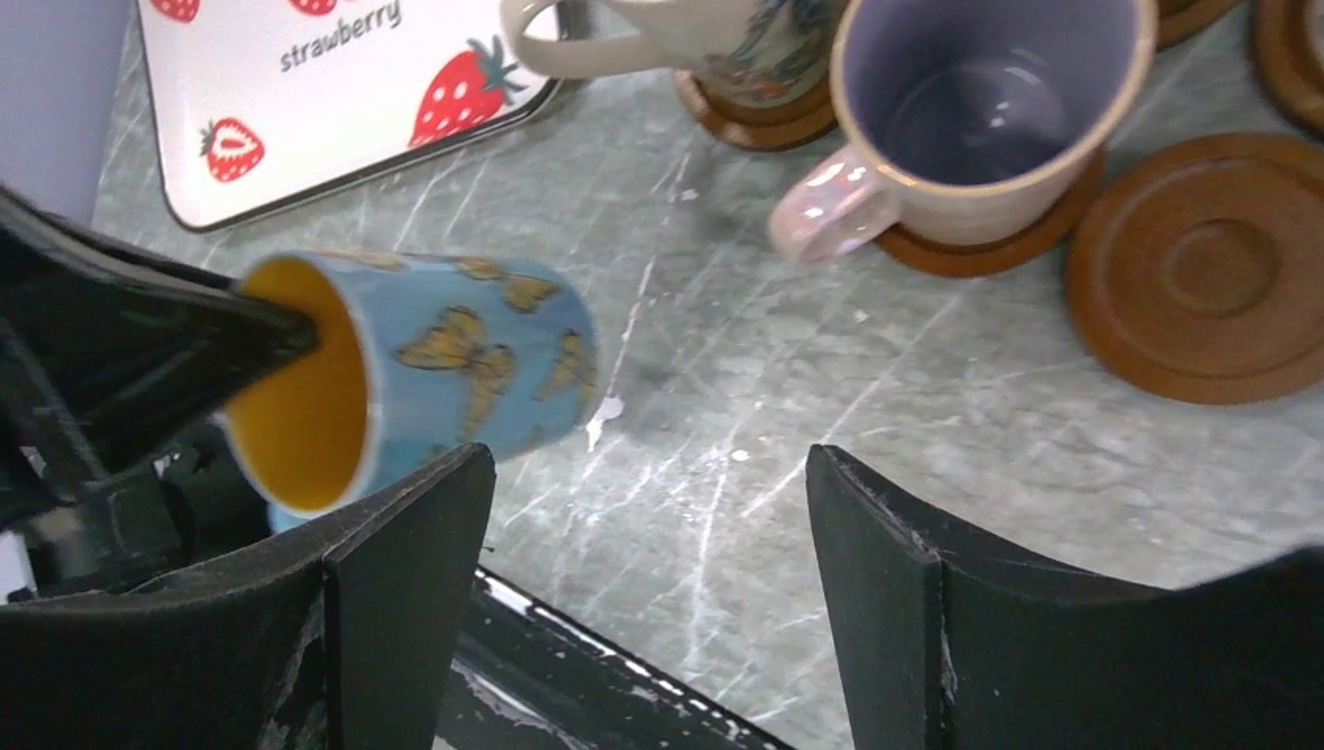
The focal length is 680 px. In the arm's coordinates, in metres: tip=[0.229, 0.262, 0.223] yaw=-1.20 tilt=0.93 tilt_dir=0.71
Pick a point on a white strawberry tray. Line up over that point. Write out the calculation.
White strawberry tray: at (314, 92)
Going straight down, the gripper lands at: (832, 405)
Error right in the image: about -0.348 m
Error up in the image: about 0.205 m
Image right, in the arm's axes = (cos(yaw), sin(yaw)) = (cos(-1.20), sin(-1.20)) = (0.362, -0.932)
Image up, in the arm's axes = (-sin(yaw), cos(yaw)) = (0.932, 0.362)
Move = error right * image right + error up * image up = -0.348 * (0.362, -0.932) + 0.205 * (0.932, 0.362) = (0.065, 0.399) m
Goal = tip + move = (0.229, 0.262) + (0.065, 0.399) = (0.294, 0.661) m
Length of the move = sqrt(0.065^2 + 0.399^2) = 0.404 m
Lined up before the move (within 0.02 m)? 0.404 >= 0.02, so no
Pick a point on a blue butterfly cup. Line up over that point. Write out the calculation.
Blue butterfly cup: at (453, 363)
Going straight down, the gripper lands at: (832, 405)
Error right in the image: about -0.086 m
Error up in the image: about 0.021 m
Image right, in the arm's axes = (cos(yaw), sin(yaw)) = (cos(-1.20), sin(-1.20)) = (0.362, -0.932)
Image up, in the arm's axes = (-sin(yaw), cos(yaw)) = (0.932, 0.362)
Move = error right * image right + error up * image up = -0.086 * (0.362, -0.932) + 0.021 * (0.932, 0.362) = (-0.012, 0.088) m
Goal = tip + move = (0.229, 0.262) + (-0.012, 0.088) = (0.217, 0.350) m
Length of the move = sqrt((-0.012)^2 + 0.088^2) = 0.089 m
Lined up before the move (within 0.02 m)? 0.089 >= 0.02, so no
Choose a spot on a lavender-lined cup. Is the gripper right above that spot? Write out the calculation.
Lavender-lined cup: at (985, 86)
Going straight down, the gripper lands at: (832, 405)
Error right in the image: about 0.070 m
Error up in the image: about 0.146 m
Image right, in the arm's axes = (cos(yaw), sin(yaw)) = (cos(-1.20), sin(-1.20)) = (0.362, -0.932)
Image up, in the arm's axes = (-sin(yaw), cos(yaw)) = (0.932, 0.362)
Move = error right * image right + error up * image up = 0.070 * (0.362, -0.932) + 0.146 * (0.932, 0.362) = (0.161, -0.012) m
Goal = tip + move = (0.229, 0.262) + (0.161, -0.012) = (0.390, 0.250) m
Length of the move = sqrt(0.161^2 + (-0.012)^2) = 0.161 m
Lined up (within 0.02 m)? 0.161 >= 0.02, so no
